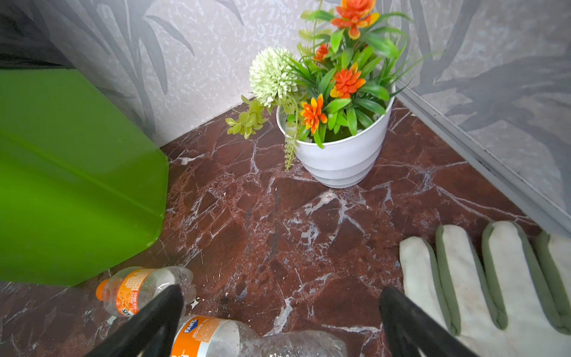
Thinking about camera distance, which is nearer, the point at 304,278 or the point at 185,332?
the point at 185,332

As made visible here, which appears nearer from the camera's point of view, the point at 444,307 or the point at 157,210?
the point at 444,307

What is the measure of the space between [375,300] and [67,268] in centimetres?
48.0

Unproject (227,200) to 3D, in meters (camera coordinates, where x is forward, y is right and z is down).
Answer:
(0.360, -0.090, 0.035)

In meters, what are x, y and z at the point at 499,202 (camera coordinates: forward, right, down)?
(0.220, 0.243, 0.023)

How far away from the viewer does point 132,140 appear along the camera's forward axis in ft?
1.311

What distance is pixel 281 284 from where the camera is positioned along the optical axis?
25.7cm

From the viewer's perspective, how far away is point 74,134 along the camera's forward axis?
0.915 ft

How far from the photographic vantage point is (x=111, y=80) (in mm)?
448

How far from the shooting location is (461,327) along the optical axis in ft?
0.562

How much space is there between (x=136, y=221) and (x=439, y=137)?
48.2 cm

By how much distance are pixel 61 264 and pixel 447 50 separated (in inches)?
26.77

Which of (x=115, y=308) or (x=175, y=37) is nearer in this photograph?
(x=115, y=308)

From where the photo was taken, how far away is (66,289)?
1.290 feet

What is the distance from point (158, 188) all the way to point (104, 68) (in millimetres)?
275

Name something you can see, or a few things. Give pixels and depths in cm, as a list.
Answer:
- white glove (494, 278): 17.8 cm

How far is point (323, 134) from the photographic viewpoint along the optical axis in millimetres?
200

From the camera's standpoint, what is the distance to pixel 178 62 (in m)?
0.454
